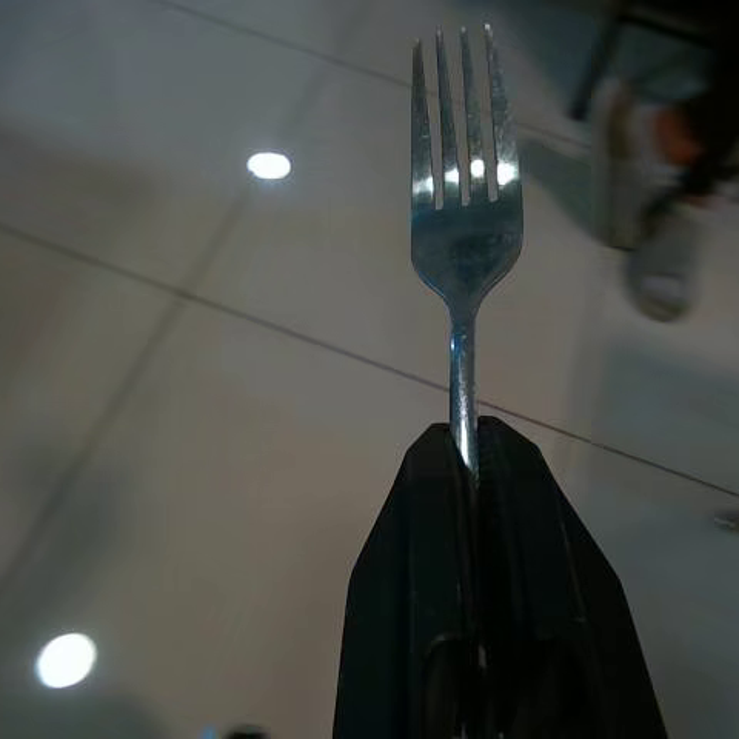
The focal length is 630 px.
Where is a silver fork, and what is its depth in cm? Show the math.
Position in the image: (464, 242)
Edge pixels: (411, 253), (518, 253)
Span in pixels = 518 - 411 = 107 px
Physical span ≈ 2.1 cm
Depth = focal length · physical span / span in pixels = 630 · 2.1 / 107 = 12.4 cm
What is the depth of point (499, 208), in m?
0.125
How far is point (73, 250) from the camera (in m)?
0.905
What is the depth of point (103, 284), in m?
0.886
